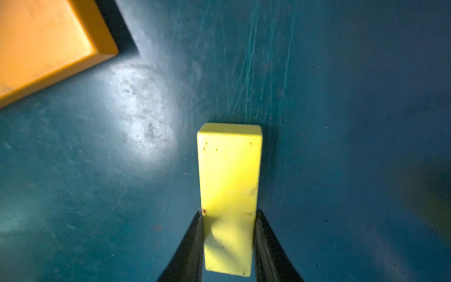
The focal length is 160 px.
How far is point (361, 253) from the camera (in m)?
0.11
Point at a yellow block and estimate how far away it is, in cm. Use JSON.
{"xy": [229, 144], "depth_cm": 7.1}
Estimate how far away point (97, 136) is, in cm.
9.1
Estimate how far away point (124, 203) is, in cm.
10.6
